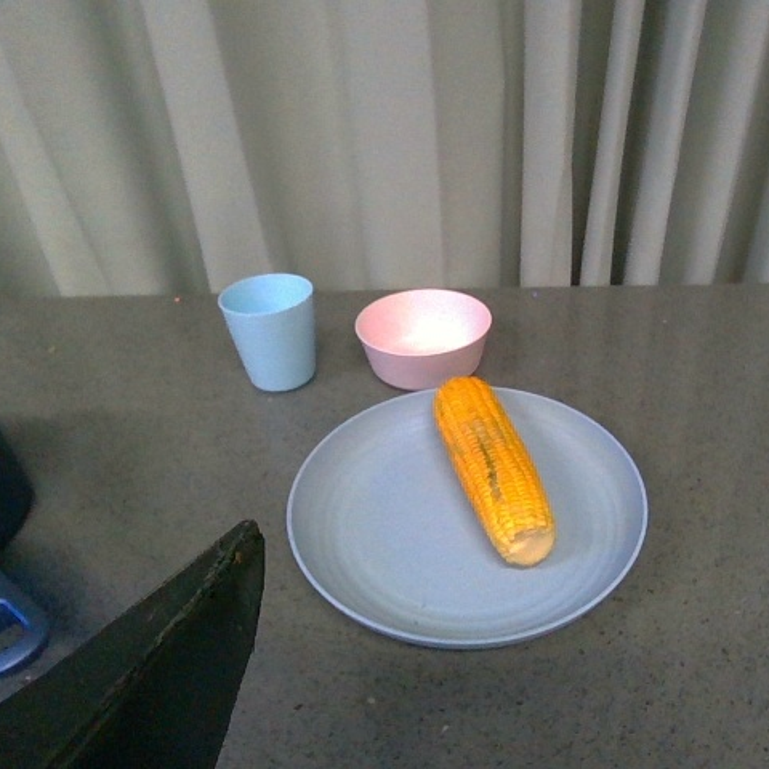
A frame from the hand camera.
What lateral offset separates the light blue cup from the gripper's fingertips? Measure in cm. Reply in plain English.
My estimate is 17.1 centimetres left.
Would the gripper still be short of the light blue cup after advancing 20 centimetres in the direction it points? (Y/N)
Y
